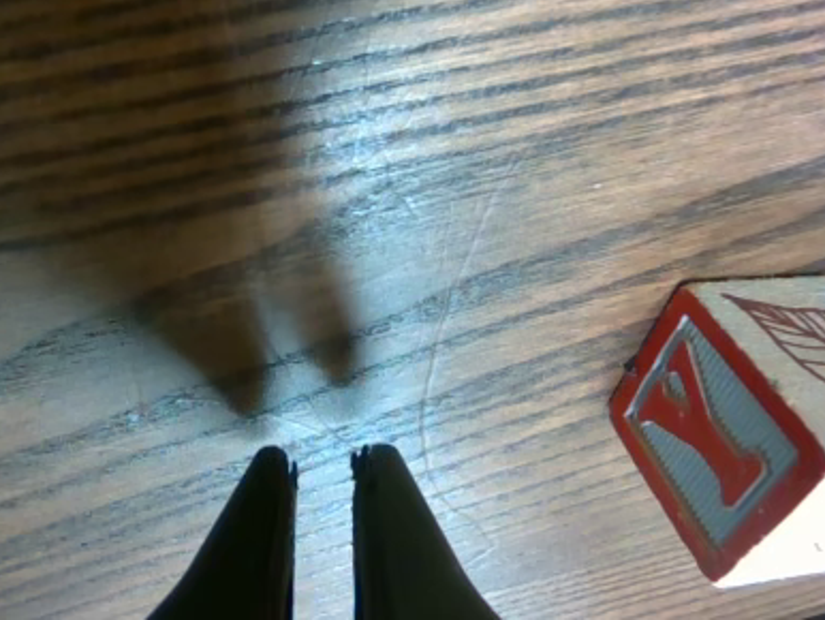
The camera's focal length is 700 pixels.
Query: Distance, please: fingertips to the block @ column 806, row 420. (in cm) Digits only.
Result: 6.1
